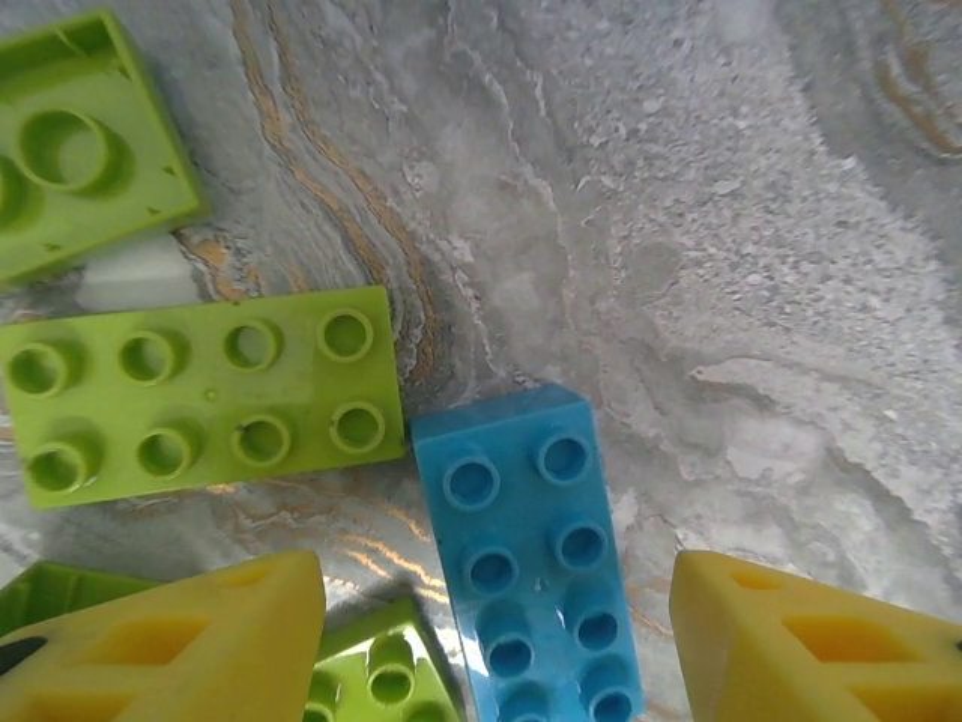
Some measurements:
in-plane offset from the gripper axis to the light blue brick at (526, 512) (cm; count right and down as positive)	(+0.5, -0.4)
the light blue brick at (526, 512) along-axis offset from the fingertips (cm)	1.2
